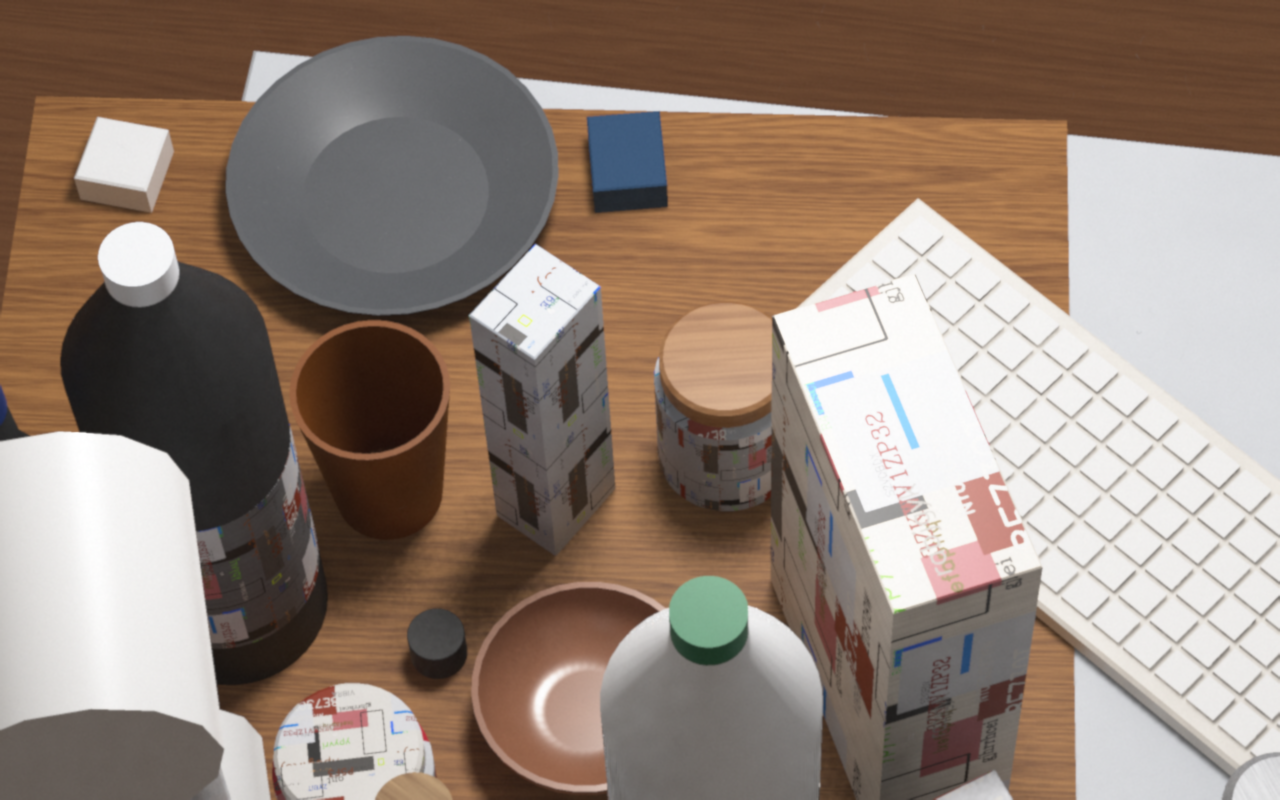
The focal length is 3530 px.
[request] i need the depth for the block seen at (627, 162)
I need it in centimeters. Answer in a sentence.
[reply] The camera sees the block seen at (627, 162) at a depth of 177 cm.
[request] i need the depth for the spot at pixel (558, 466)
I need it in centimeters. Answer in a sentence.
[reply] The camera sees the spot at pixel (558, 466) at a depth of 162 cm.
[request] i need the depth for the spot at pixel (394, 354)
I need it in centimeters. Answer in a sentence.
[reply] The camera sees the spot at pixel (394, 354) at a depth of 165 cm.
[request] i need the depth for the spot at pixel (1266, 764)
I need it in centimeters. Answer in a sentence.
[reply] The camera sees the spot at pixel (1266, 764) at a depth of 148 cm.
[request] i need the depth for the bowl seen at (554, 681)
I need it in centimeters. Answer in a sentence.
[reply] The camera sees the bowl seen at (554, 681) at a depth of 165 cm.
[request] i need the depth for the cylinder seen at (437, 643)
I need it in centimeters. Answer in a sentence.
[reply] The camera sees the cylinder seen at (437, 643) at a depth of 164 cm.
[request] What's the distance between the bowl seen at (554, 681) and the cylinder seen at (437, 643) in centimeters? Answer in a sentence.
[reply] As the crow flies, the bowl seen at (554, 681) to the cylinder seen at (437, 643) is 6 cm.
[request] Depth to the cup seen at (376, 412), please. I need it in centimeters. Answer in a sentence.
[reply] Along the camera's viewing axis, the cup seen at (376, 412) is 169 cm out.
